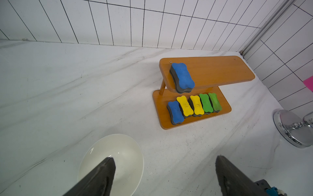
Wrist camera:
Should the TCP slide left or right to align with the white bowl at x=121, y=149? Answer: left
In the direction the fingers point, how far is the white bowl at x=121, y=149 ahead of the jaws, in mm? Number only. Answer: 123
